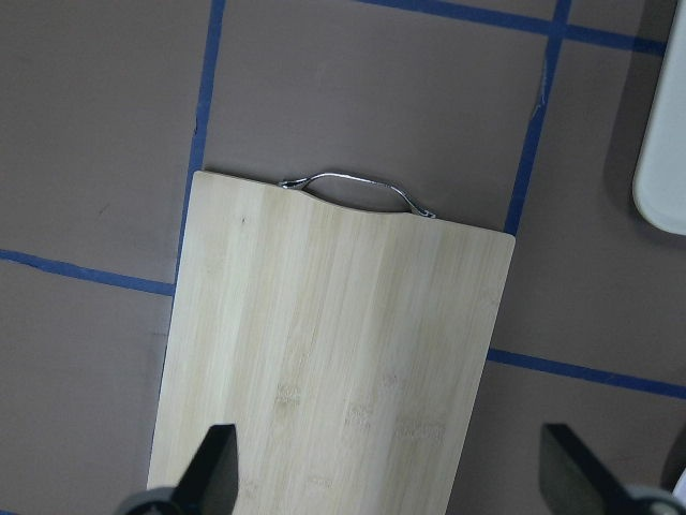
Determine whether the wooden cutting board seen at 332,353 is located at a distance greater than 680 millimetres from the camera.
No.
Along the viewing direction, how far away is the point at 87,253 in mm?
396 millimetres.
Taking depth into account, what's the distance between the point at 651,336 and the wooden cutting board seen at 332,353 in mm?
240 millimetres.
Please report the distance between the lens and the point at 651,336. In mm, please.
373 millimetres.
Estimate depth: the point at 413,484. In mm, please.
390 millimetres.
